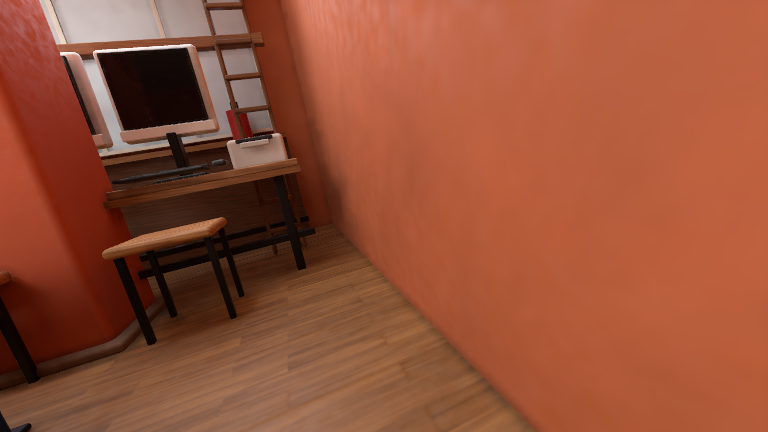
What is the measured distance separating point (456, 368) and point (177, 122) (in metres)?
2.222

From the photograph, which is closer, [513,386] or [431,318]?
[513,386]

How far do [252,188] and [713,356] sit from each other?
3.229 meters

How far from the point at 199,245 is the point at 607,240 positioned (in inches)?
104.21

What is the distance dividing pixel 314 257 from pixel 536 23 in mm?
2045

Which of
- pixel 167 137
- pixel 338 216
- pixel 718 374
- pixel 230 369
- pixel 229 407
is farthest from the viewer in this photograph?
pixel 338 216

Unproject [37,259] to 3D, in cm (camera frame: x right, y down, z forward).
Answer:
(-149.6, 18.8, 122.8)

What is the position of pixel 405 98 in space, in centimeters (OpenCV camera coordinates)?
(6.2, -33.9, 82.1)

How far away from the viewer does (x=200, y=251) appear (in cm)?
291.2

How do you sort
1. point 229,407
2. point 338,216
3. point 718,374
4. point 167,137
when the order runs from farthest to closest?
point 338,216, point 167,137, point 229,407, point 718,374

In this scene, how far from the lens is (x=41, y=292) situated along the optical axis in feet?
4.090

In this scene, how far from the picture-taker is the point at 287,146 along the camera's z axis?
3.046 metres

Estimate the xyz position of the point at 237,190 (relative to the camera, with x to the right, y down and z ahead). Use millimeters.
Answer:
(-1519, -264, 2948)

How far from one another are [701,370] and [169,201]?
11.405 ft

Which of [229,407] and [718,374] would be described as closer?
[718,374]

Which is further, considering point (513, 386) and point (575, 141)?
point (513, 386)

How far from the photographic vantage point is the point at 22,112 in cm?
118.5

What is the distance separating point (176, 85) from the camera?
6.213 ft

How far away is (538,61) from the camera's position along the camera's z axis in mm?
405

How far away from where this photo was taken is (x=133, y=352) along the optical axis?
1.310 metres

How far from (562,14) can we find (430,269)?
743 mm

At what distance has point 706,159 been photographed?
0.269 meters

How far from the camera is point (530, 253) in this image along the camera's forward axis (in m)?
0.510
